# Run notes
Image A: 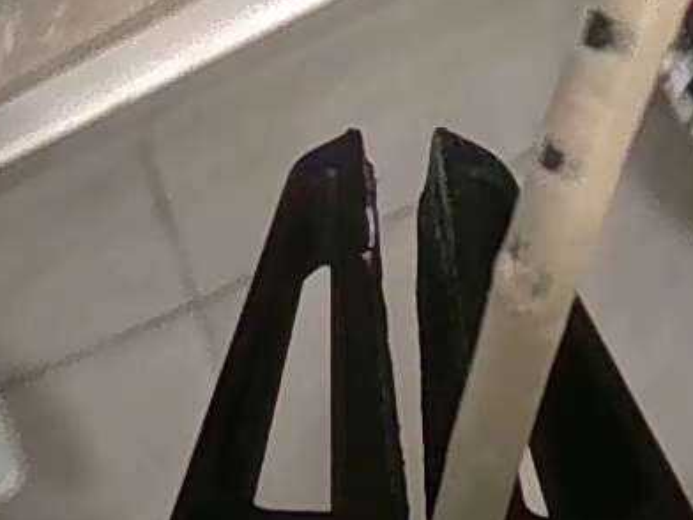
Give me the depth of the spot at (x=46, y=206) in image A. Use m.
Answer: 1.51
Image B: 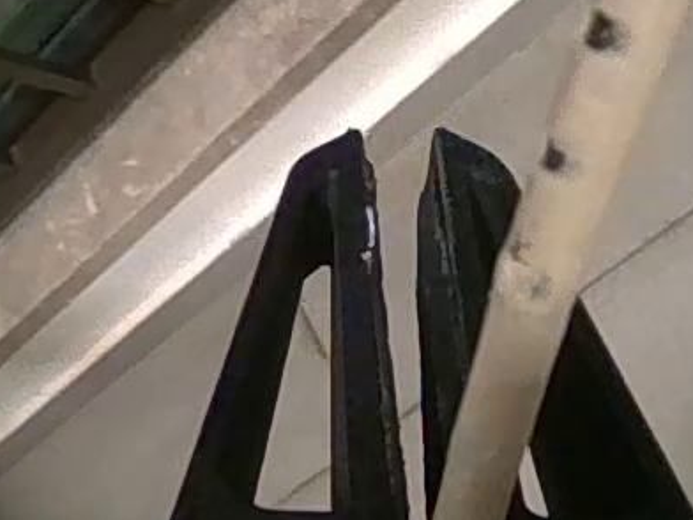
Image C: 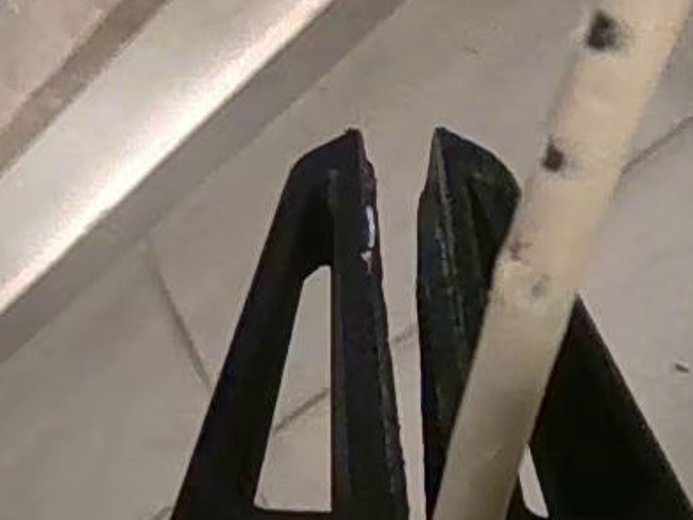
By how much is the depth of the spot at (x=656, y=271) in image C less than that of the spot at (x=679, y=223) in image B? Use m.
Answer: 0.21
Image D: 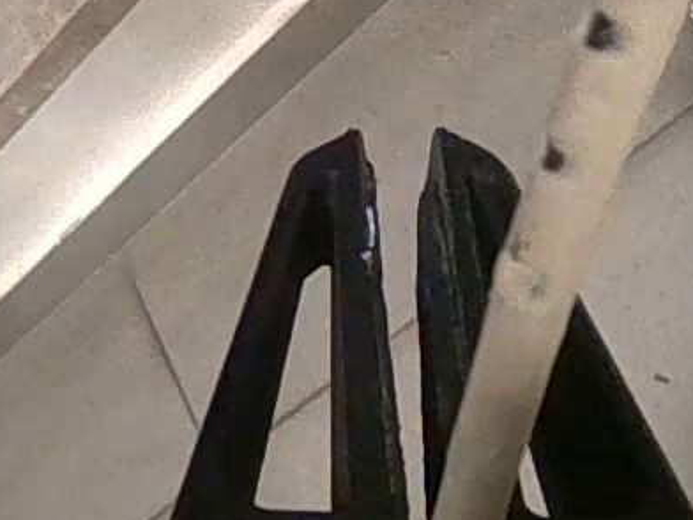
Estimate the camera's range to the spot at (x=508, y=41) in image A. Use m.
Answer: 1.33
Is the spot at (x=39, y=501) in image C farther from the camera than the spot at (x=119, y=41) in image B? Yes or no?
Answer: yes
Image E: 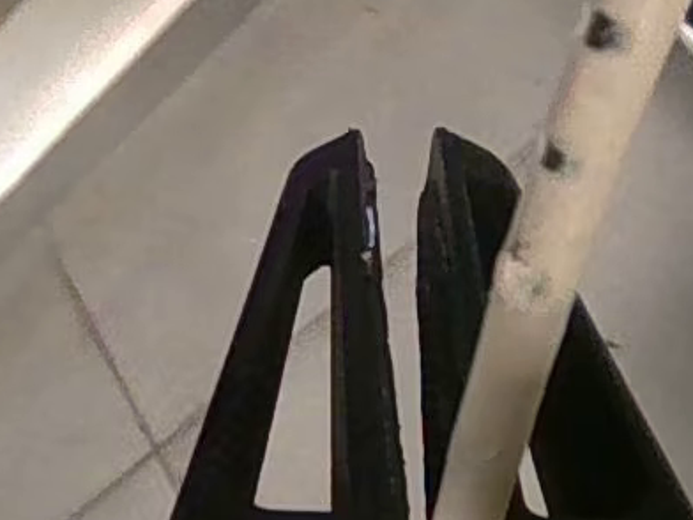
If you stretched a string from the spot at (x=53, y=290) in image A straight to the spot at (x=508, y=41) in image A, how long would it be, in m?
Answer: 0.66
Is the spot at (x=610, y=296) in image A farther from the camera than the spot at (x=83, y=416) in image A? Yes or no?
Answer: no
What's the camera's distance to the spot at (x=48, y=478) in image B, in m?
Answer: 1.53
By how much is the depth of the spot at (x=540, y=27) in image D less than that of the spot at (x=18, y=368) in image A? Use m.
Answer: 0.59
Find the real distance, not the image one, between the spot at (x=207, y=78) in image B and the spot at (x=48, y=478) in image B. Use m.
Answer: 0.72
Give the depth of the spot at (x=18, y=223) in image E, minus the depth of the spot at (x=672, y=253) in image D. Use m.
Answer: 0.22
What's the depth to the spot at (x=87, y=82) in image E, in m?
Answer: 0.94
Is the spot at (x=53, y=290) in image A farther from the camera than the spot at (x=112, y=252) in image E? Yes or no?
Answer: yes
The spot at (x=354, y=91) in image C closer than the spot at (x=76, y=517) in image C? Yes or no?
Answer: yes
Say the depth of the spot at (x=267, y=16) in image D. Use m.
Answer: 0.95
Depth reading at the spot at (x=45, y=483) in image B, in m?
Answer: 1.54
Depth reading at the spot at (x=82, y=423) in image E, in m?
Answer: 1.07
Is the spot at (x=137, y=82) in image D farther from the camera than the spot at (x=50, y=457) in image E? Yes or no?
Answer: no
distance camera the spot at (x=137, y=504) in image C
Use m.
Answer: 1.16
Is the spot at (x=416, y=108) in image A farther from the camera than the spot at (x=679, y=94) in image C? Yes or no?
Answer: yes
